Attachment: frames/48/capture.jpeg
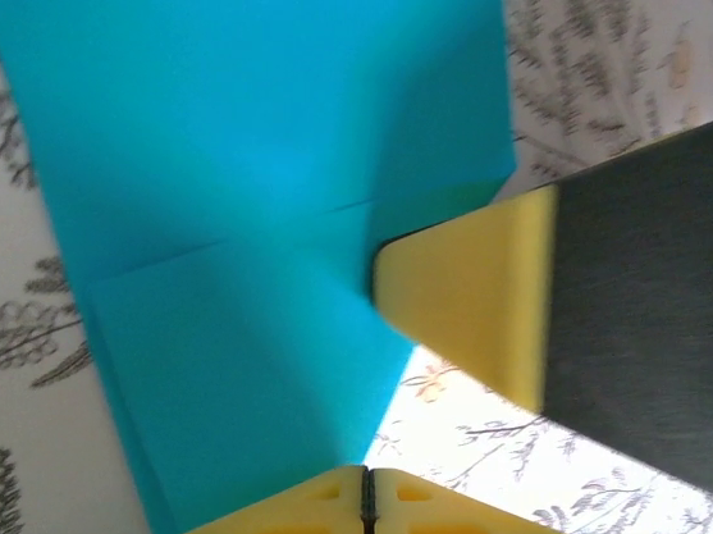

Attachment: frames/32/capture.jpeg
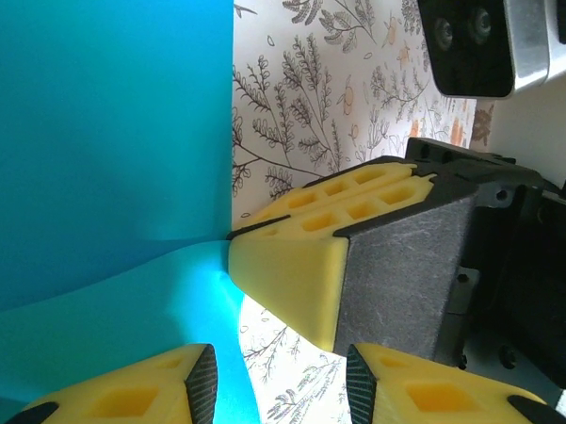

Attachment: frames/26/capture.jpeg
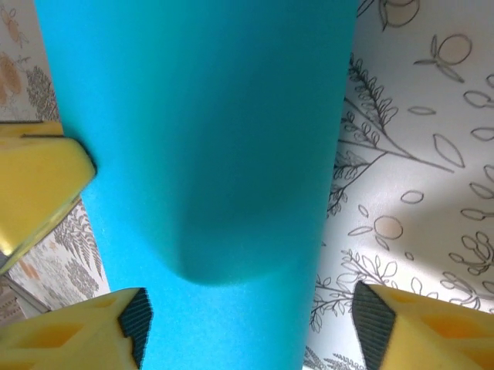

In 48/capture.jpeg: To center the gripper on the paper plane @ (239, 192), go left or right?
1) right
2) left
2)
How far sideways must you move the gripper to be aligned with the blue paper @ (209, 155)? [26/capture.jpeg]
left by 0.013m
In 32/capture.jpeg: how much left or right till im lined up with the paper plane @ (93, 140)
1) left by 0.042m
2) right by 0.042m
1)
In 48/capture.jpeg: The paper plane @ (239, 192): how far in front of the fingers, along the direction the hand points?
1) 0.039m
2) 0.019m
2)
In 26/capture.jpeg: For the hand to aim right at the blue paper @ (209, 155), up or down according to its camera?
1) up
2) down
1)
